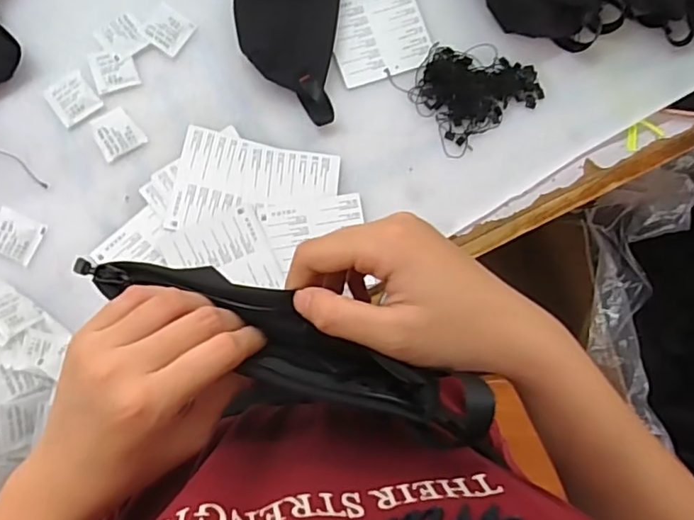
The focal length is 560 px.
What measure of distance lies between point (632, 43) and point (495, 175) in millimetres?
207

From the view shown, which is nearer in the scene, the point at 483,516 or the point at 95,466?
the point at 483,516

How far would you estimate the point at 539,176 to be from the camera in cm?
58.6

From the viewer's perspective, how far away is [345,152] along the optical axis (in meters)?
0.554

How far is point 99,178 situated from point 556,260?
2.099ft

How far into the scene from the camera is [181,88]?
1.774 feet

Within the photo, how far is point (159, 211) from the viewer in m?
0.527

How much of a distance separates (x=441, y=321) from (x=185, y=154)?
1.188ft

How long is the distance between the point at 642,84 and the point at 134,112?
519 mm

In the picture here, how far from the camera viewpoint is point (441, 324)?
0.256 metres

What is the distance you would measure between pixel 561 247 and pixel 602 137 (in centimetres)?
27.2

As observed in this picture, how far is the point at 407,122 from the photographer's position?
569 millimetres

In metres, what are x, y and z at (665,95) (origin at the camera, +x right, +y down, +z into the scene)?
(0.336, -0.173, 0.597)

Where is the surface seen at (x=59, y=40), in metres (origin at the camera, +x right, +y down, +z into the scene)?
(-0.267, -0.204, 0.524)

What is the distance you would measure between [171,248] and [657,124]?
0.519 meters

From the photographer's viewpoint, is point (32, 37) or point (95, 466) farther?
point (32, 37)

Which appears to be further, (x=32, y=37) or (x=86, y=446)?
(x=32, y=37)

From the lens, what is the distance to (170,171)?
0.531 meters

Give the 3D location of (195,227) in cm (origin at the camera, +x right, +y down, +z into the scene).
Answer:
(-14.2, -3.0, 52.9)

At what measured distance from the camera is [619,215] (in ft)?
2.519

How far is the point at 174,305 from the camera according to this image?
267mm

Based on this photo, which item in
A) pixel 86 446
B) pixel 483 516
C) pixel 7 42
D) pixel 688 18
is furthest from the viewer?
pixel 688 18

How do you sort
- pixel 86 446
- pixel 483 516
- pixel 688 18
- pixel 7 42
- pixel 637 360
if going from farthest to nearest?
1. pixel 637 360
2. pixel 688 18
3. pixel 7 42
4. pixel 86 446
5. pixel 483 516
